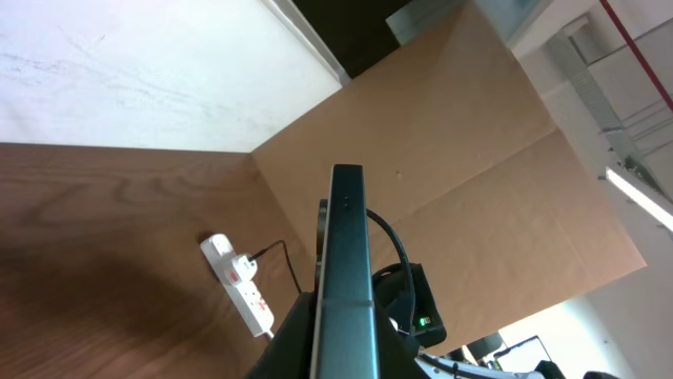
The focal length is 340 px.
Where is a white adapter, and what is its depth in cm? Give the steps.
Position in the image: (235, 268)
Endpoints: (215, 234), (270, 327)
Apparent size = √((270 - 215)² + (327 - 234)²) = 108 px
True size ≈ 20.7 cm
Depth = focal length · true size / apparent size = 340 · 20.7 / 108 = 65.2 cm
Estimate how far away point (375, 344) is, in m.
0.07
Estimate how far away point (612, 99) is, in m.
2.85
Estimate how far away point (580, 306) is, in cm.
334.0
